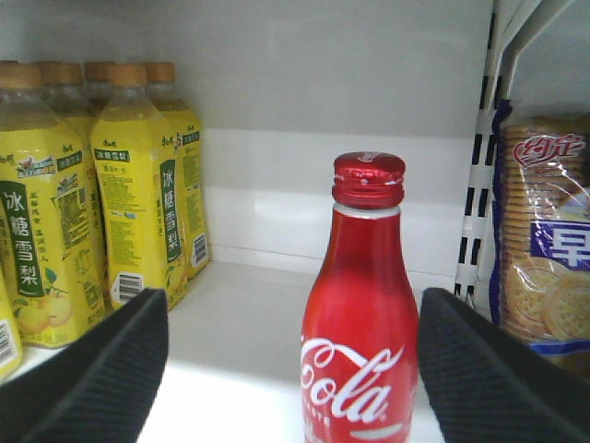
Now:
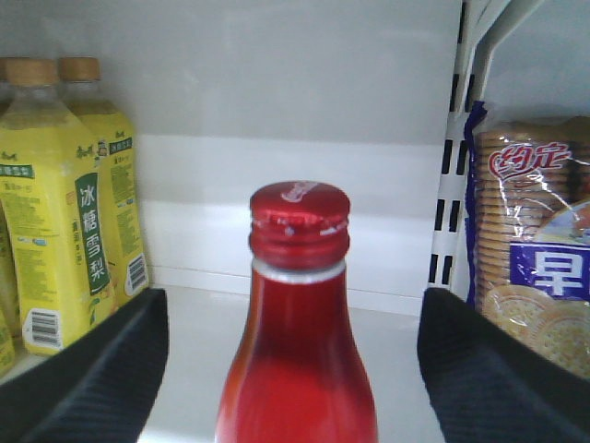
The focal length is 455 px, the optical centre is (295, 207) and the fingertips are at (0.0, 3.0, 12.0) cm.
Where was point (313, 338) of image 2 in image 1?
[378, 258]
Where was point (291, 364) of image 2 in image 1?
[361, 276]
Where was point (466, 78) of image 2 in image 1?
[494, 80]
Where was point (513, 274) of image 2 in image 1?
[534, 248]
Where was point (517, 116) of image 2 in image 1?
[539, 112]
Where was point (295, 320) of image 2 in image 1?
[365, 244]
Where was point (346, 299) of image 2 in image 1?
[399, 234]
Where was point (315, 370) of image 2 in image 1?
[377, 281]
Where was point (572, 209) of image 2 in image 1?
[586, 191]
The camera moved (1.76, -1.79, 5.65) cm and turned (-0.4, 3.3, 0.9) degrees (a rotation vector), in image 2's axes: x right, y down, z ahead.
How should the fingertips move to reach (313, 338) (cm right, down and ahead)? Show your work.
In image 1: (378, 258)
Lens distortion: small
Corrected for the turn = (378, 258) rotated by (0.4, -3.3, -0.9) degrees = (352, 253)
Disparity in y = 253 - 338 = -85 px
Pixels from centre = 253 - 207 = 46 px
Depth = (focal length · move down - pixels from centre · move ahead) / disparity = (455 · (-1.79) - 46 · 5.65) / (-85) = (-814.45 - 259.9) / (-85) = -1074.35 / (-85) = 12.6 cm
Right of the camera = (x - centre x) · depth / focal length = (313 - 295) · 12.6 / 455 = 0.5 cm
Down from the camera = (y - centre y) · depth / focal length = (338 - 207) · 12.6 / 455 = 3.6 cm
Offset = (right, down, depth) - fingertips = (0.5, 3.6, 12.6) - (0.0, 3.0, 12.0) = (0.5, 0.6, 0.6) cm
Between the fingers? yes
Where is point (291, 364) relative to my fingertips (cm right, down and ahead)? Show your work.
In image 1: (361, 276)
Lens distortion: small
Corrected for the turn = (361, 276) rotated by (0.4, -3.3, -0.9) degrees = (335, 271)
Disparity in y = 271 - 364 = -93 px
Pixels from centre = 271 - 207 = 64 px
Depth = (focal length · move down - pixels from centre · move ahead) / disparity = (455 · (-1.79) - 64 · 5.65) / (-93) = (-814.45 - 361.6) / (-93) = -1176.05 / (-93) = 12.6 cm
Right of the camera = (x - centre x) · depth / focal length = (291 - 295) · 12.6 / 455 = -0.1 cm
Down from the camera = (y - centre y) · depth / focal length = (364 - 207) · 12.6 / 455 = 4.3 cm
Offset = (right, down, depth) - fingertips = (-0.1, 4.3, 12.6) - (0.0, 3.0, 12.0) = (-0.1, 1.3, 0.6) cm
Between the fingers? maybe
